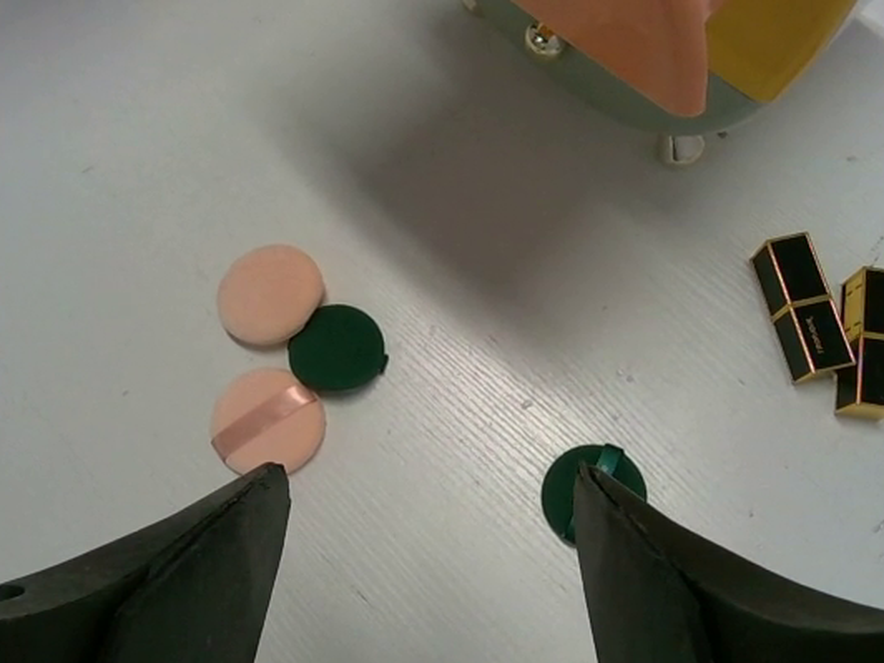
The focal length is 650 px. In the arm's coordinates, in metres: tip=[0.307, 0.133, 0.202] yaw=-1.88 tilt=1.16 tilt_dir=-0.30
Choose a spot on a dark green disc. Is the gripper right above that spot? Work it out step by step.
Dark green disc: at (341, 349)
Spot straight below the gripper: (457, 539)
Error right in the picture ≈ -0.062 m
Error up in the picture ≈ 0.098 m
Picture right, in the arm's axes = (cos(yaw), sin(yaw)) = (cos(-1.88), sin(-1.88)) = (-0.304, -0.953)
Picture up, in the arm's axes = (-sin(yaw), cos(yaw)) = (0.953, -0.304)
Move = error right × picture right + error up × picture up = -0.062 × (-0.304, -0.953) + 0.098 × (0.953, -0.304) = (0.112, 0.029) m
Goal = tip + move = (0.307, 0.133) + (0.112, 0.029) = (0.419, 0.162) m
Length of the move = √(0.112² + 0.029²) = 0.116 m
Lined up (within 0.02 m)? 0.116 ≥ 0.02, so no
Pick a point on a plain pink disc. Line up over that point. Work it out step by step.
Plain pink disc: at (270, 291)
Spot straight below the gripper: (457, 539)
Error right in the picture ≈ -0.101 m
Error up in the picture ≈ 0.130 m
Picture right, in the arm's axes = (cos(yaw), sin(yaw)) = (cos(-1.88), sin(-1.88)) = (-0.304, -0.953)
Picture up, in the arm's axes = (-sin(yaw), cos(yaw)) = (0.953, -0.304)
Move = error right × picture right + error up × picture up = -0.101 × (-0.304, -0.953) + 0.130 × (0.953, -0.304) = (0.155, 0.057) m
Goal = tip + move = (0.307, 0.133) + (0.155, 0.057) = (0.462, 0.190) m
Length of the move = √(0.155² + 0.057²) = 0.165 m
Lined up before moving (within 0.02 m)? 0.165 ≥ 0.02, so no
